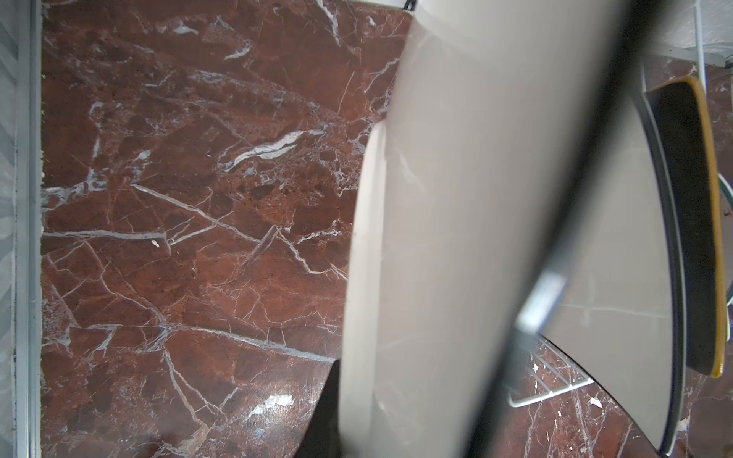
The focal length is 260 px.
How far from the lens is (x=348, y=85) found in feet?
1.099

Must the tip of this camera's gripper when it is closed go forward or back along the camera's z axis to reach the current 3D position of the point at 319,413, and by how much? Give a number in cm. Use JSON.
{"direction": "back", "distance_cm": 2.9}

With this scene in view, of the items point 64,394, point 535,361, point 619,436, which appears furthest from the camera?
point 619,436

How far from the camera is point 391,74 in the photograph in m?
0.350

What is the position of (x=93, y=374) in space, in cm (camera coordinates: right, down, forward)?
(-27.8, 14.0, 26.2)

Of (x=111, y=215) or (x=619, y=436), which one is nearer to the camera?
(x=111, y=215)

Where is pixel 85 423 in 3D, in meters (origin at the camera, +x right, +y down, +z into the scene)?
(-0.283, 0.184, 0.259)

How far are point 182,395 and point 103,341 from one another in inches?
3.74

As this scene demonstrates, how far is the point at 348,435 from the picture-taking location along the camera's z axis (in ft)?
0.202

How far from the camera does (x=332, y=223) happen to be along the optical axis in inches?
12.70

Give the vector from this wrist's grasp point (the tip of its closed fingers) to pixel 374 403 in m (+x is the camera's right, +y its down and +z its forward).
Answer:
(0.003, -0.005, -0.023)

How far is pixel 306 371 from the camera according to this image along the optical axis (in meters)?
0.310

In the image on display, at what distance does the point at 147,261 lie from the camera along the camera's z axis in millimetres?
277

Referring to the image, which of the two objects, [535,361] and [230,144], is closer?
[230,144]

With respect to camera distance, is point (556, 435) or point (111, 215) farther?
point (556, 435)

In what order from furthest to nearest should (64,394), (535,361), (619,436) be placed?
(619,436) > (535,361) > (64,394)

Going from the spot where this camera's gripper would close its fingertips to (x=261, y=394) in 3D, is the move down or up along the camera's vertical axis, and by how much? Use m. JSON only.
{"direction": "down", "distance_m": 0.130}

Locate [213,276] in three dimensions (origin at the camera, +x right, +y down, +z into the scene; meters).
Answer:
(-0.171, 0.052, 0.290)

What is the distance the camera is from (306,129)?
320 millimetres

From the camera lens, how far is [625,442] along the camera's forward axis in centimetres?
42.6

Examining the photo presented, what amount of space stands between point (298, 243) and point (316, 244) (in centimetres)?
2.1

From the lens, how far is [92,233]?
26.6 cm

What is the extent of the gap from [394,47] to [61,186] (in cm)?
40.9

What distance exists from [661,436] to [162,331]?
0.415m

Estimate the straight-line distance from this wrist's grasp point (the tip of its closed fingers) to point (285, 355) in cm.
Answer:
24.8

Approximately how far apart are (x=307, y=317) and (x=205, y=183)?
0.187 meters

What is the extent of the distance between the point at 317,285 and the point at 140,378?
202 mm
